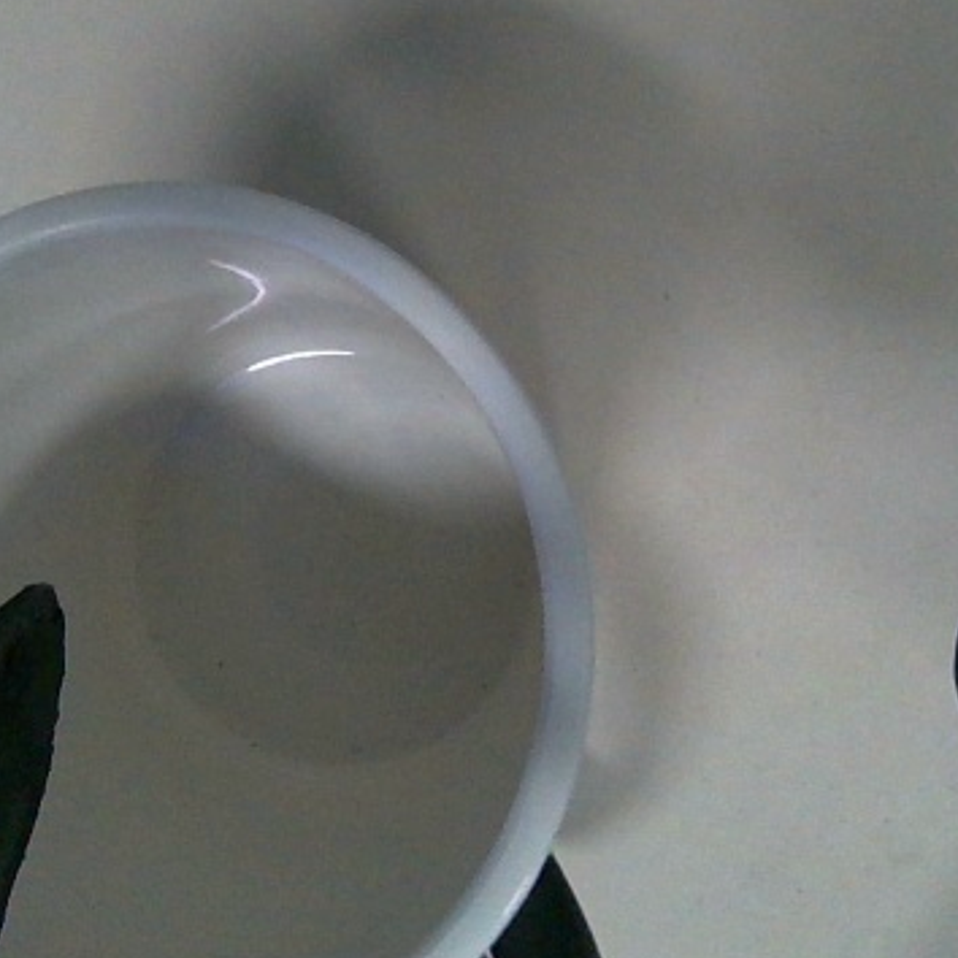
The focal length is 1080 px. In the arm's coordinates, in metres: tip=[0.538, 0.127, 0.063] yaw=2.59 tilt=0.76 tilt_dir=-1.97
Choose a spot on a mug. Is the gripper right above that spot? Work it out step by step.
Mug: pixel (171, 401)
Going straight down, the gripper lands at: (511, 622)
Error right in the image ≈ -0.066 m
Error up in the image ≈ 0.038 m
Image right, in the arm's axes = (cos(yaw), sin(yaw)) = (cos(2.59), sin(2.59)) = (-0.852, 0.524)
Image up, in the arm's axes = (-sin(yaw), cos(yaw)) = (-0.524, -0.852)
Move = error right × image right + error up × image up = -0.066 × (-0.852, 0.524) + 0.038 × (-0.524, -0.852) = (0.036, -0.067) m
New position = tip + move = (0.538, 0.127) + (0.036, -0.067) = (0.574, 0.060) m
Distance to move = √(0.036² + (-0.067)²) = 0.076 m
Lined up (within 0.02 m)? 0.076 ≥ 0.02, so no
